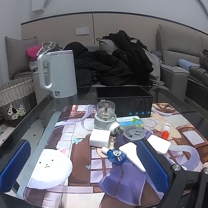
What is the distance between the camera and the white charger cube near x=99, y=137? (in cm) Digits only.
26.6
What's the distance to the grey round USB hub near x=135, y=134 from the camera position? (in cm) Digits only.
29.2
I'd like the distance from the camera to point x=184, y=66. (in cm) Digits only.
128.4
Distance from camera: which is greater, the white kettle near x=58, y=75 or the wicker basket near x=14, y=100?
wicker basket
